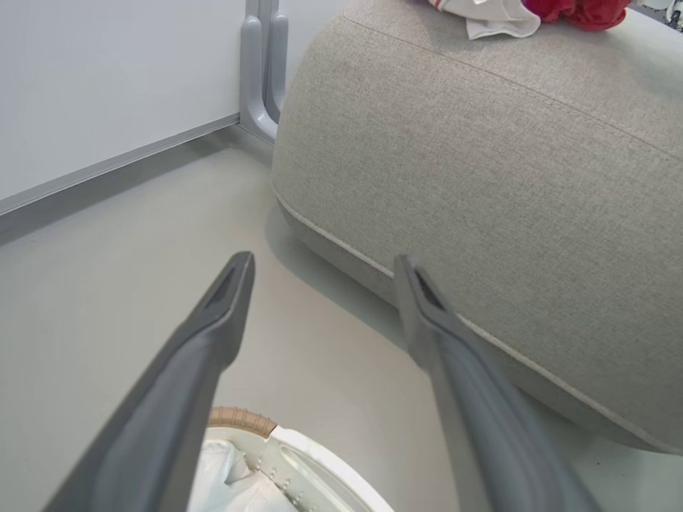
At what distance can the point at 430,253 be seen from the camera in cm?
34.9

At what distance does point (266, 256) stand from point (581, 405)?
418 mm

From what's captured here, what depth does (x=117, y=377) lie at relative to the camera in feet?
1.163

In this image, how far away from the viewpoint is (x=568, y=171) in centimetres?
26.5

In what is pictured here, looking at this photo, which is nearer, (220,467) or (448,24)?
(220,467)

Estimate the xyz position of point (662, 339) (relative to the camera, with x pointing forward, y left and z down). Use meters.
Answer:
(0.281, -0.253, 0.066)

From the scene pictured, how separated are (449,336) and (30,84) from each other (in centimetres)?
49.0

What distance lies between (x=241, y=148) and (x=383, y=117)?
46.3 centimetres

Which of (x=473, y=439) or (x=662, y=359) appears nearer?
(x=473, y=439)

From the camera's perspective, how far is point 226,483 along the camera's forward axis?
23.8 centimetres

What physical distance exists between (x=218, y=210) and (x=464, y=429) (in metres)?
0.549

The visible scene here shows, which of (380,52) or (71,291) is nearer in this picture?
(380,52)

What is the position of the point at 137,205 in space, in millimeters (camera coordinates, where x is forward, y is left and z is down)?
(516, 320, -79)

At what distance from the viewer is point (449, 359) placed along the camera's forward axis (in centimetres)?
7.8

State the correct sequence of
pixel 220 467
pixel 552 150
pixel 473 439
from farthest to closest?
pixel 552 150 → pixel 220 467 → pixel 473 439

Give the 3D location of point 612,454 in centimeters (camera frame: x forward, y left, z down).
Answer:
(44.3, -33.7, 24.8)

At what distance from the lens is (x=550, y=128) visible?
0.265 metres

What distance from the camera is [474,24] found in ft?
0.947

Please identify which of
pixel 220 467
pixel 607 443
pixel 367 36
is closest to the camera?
pixel 220 467

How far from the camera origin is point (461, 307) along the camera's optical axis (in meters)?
0.367

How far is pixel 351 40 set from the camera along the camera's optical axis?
12.22 inches

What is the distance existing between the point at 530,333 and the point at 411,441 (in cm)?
17.7

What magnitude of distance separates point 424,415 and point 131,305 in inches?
14.98
